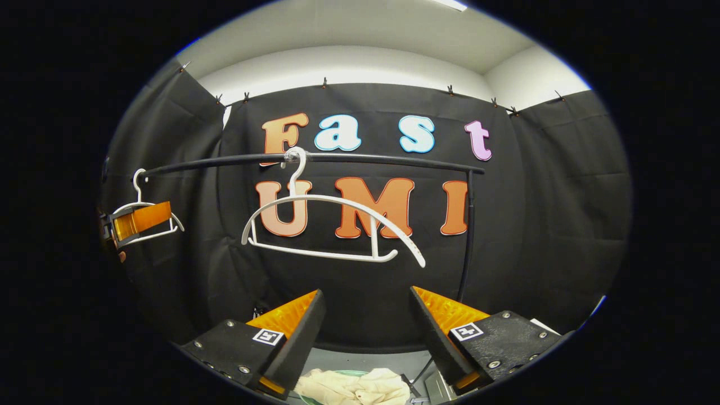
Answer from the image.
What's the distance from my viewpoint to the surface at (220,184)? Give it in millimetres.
776
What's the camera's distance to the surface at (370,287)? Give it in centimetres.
88.4
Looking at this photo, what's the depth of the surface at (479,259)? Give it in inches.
33.9
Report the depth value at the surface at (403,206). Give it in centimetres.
84.9
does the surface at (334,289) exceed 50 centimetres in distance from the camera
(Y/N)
Y
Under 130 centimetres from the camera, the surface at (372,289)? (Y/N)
Y
